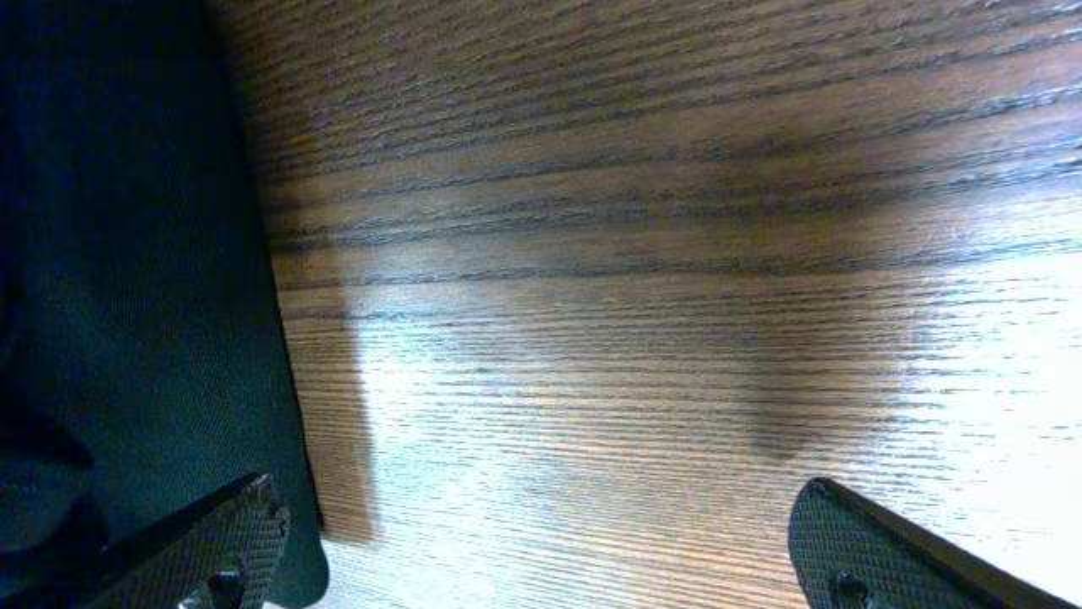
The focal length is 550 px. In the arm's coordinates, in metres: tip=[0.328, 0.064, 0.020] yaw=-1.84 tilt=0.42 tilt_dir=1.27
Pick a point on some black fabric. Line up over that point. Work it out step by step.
Black fabric: pixel (147, 362)
Going straight down, the gripper lands at: (595, 407)
Error right in the picture ≈ -0.114 m
Error up in the picture ≈ -0.003 m
Picture right, in the arm's axes = (cos(yaw), sin(yaw)) = (cos(-1.84), sin(-1.84)) = (-0.266, -0.964)
Picture up, in the arm's axes = (-sin(yaw), cos(yaw)) = (0.964, -0.266)
Move = error right * picture right + error up * picture up = -0.114 * (-0.266, -0.964) + (-0.003) * (0.964, -0.266) = (0.027, 0.111) m
New position = tip + move = (0.328, 0.064) + (0.027, 0.111) = (0.355, 0.175) m
Distance to move = sqrt(0.027^2 + 0.111^2) = 0.114 m
Lined up to begin with (within 0.02 m)? 0.114 >= 0.02, so no
